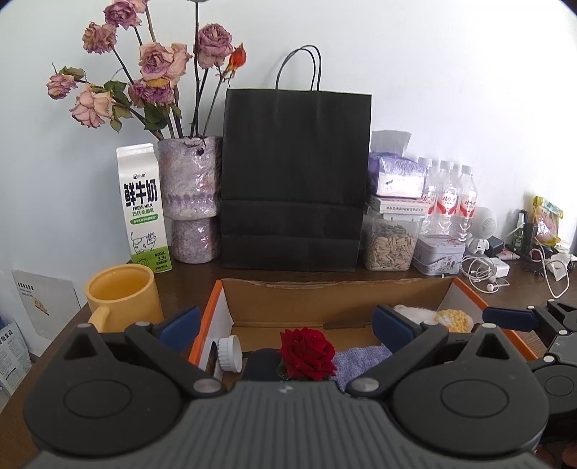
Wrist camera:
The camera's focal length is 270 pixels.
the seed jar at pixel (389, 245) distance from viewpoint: 479 millimetres
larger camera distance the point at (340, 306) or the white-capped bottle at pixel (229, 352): the point at (340, 306)
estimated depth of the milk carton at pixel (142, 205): 403 millimetres
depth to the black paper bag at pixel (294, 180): 450 millimetres
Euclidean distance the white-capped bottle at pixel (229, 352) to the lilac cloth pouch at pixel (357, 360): 133 millimetres
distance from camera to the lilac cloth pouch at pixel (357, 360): 259 millimetres
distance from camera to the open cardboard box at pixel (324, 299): 327 millimetres
